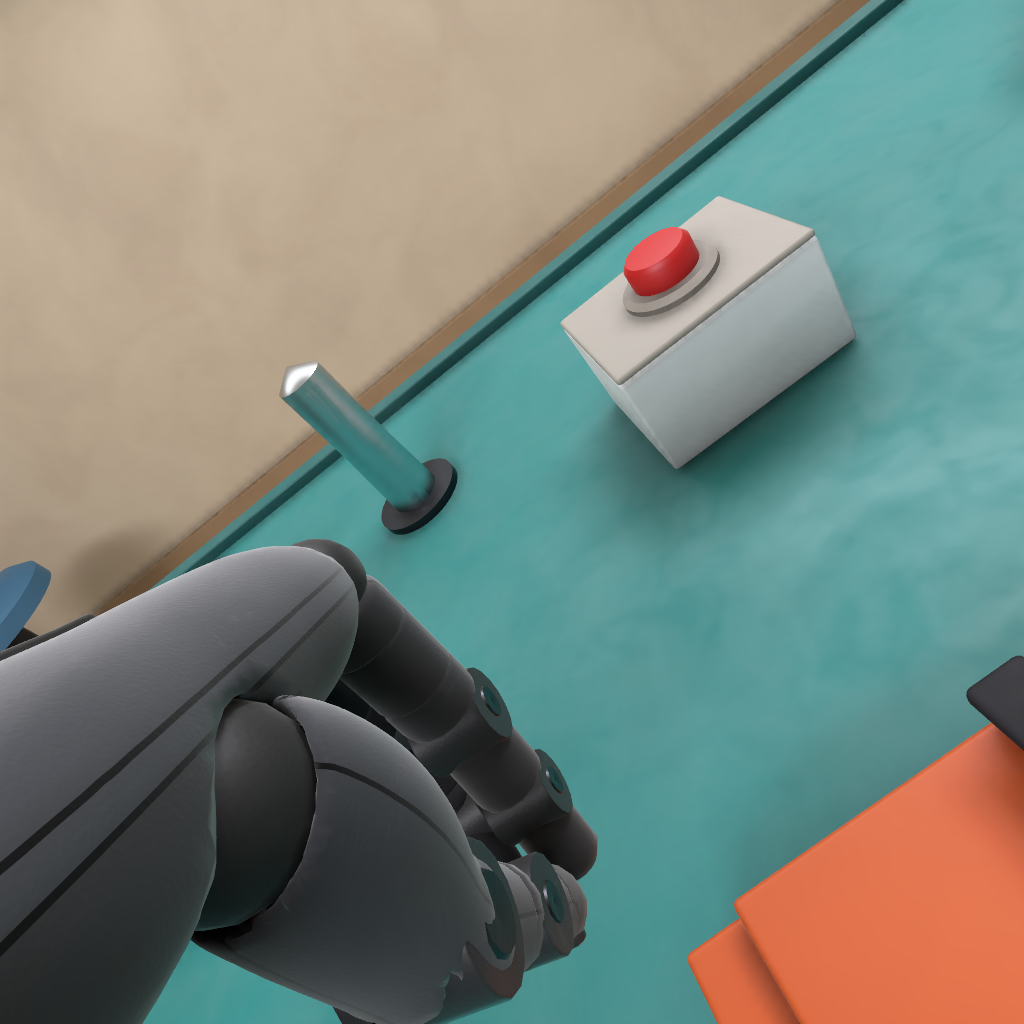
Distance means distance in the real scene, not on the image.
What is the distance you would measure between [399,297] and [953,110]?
7.262ft

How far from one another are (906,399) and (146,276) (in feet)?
8.017

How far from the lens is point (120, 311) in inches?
90.57

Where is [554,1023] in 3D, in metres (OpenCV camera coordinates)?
(0.014, 0.170, 0.243)

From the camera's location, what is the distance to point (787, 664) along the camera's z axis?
0.275m

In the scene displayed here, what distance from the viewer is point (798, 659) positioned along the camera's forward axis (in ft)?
0.897

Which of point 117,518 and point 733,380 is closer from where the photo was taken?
point 733,380

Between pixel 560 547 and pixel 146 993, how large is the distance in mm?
339

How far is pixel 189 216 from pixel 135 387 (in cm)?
59.9

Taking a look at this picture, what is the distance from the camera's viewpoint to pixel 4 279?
7.140ft

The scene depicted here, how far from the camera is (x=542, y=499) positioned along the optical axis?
432 mm

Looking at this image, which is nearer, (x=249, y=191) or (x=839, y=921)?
(x=839, y=921)

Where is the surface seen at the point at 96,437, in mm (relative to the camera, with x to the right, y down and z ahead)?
(-1418, -254, 2488)

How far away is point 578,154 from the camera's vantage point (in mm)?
2394

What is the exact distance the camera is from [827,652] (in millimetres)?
268

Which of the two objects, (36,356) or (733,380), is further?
(36,356)

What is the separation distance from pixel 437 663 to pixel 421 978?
0.196 ft

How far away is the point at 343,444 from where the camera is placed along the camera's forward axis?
46.5cm

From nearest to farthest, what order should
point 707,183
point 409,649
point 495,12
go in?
point 409,649
point 707,183
point 495,12

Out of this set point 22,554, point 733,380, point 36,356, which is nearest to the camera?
point 733,380

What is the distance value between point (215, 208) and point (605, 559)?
2.283 metres

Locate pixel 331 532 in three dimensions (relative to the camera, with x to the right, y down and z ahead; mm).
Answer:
(-140, 16, 566)

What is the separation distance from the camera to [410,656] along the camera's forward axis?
14.2cm
